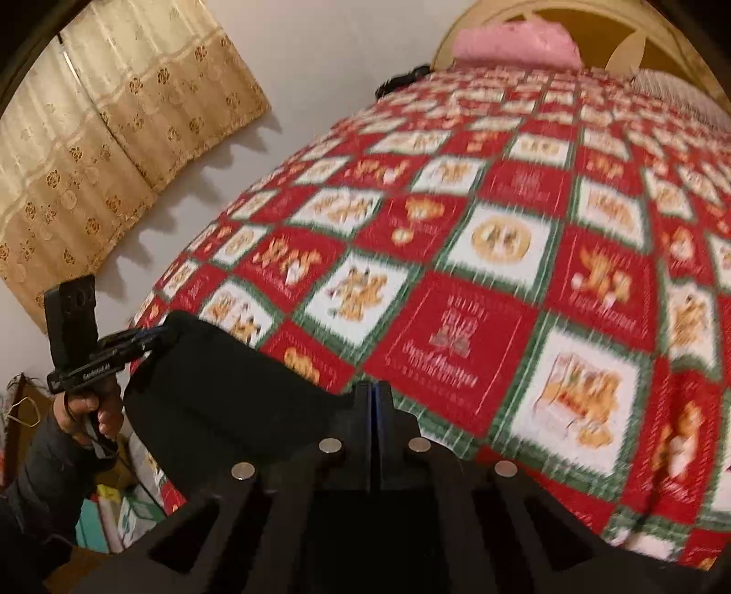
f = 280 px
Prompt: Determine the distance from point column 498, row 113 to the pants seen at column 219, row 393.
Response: 59.5cm.

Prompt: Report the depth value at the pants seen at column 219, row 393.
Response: 19.9cm.

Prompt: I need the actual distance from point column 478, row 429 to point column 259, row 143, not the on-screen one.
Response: 154.3cm.

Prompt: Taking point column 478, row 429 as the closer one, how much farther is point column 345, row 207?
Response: 18.7cm.

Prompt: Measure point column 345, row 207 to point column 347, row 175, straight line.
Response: 10.1cm.

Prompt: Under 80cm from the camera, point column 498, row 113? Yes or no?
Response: Yes.

